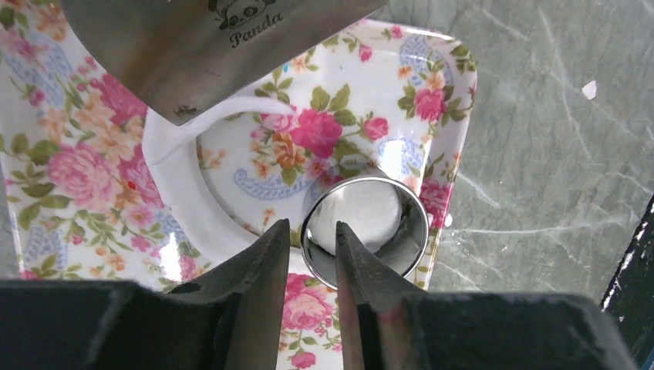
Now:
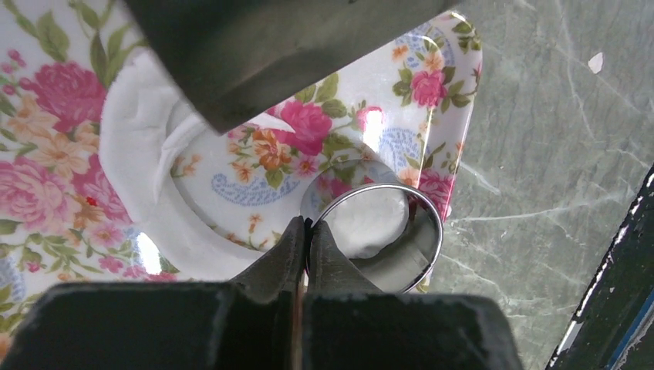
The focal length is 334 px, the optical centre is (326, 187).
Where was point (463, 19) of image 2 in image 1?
[459, 44]
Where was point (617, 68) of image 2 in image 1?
[611, 96]
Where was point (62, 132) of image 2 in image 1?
[116, 124]
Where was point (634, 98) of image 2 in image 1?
[630, 124]
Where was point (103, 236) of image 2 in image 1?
[137, 217]
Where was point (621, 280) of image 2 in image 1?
[631, 309]
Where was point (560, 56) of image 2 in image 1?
[554, 82]
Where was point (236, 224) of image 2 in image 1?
[252, 216]
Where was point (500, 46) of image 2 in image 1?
[497, 71]
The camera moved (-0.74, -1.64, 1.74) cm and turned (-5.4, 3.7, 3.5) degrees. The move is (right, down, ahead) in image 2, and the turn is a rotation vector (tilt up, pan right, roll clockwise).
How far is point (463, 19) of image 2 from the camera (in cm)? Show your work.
Same point in image 1: (459, 44)
Lens distortion: small
Corrected for the turn = (459, 44) rotated by (5.4, -3.7, -3.5) degrees = (430, 1)
Parallax in x = 430 - 463 = -33 px
Pixels from centre = 430 - 326 = 104 px
Depth = (focal length * move right - pixels from centre * move ahead) / parallax = (334 * (-0.74) - 104 * 1.74) / (-33) = (-247.16 - 180.96) / (-33) = -428.12 / (-33) = 13.0 cm
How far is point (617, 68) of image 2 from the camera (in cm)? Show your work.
Same point in image 1: (611, 96)
Lens distortion: small
Corrected for the turn = (611, 96) rotated by (5.4, -3.7, -3.5) degrees = (577, 50)
Parallax in x = 577 - 617 = -40 px
Pixels from centre = 577 - 326 = 251 px
Depth = (focal length * move right - pixels from centre * move ahead) / parallax = (334 * (-0.74) - 251 * 1.74) / (-40) = (-247.16 - 436.74) / (-40) = -683.9 / (-40) = 17.1 cm
